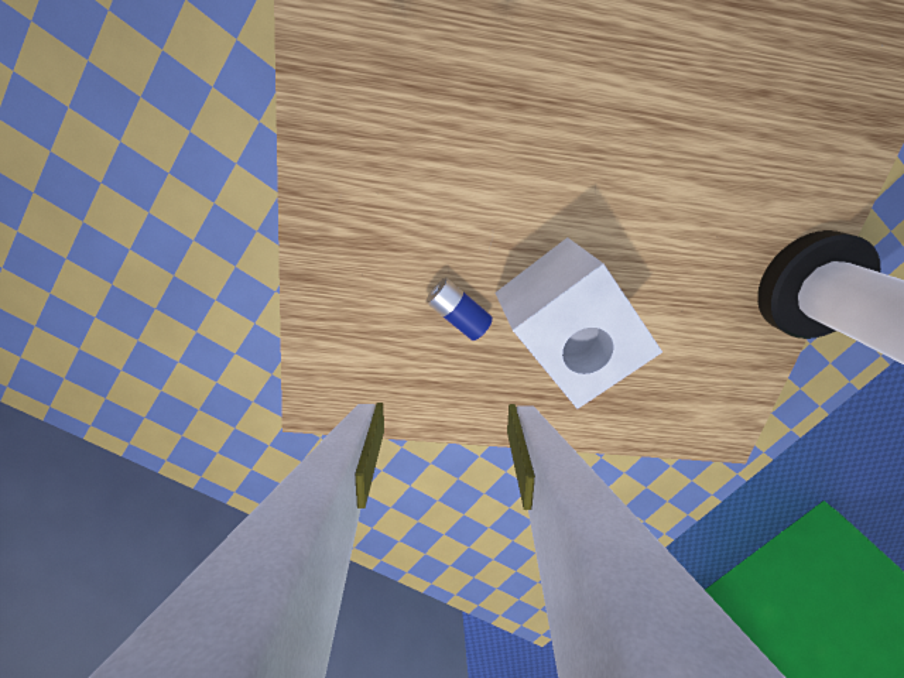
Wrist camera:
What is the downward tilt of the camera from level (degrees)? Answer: 65°
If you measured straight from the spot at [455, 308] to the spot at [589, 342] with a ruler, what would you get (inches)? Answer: 4 inches
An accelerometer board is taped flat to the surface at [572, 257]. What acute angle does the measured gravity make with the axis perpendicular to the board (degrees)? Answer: 90°
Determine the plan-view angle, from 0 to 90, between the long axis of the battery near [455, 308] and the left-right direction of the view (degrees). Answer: 42°
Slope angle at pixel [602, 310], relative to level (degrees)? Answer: 0°
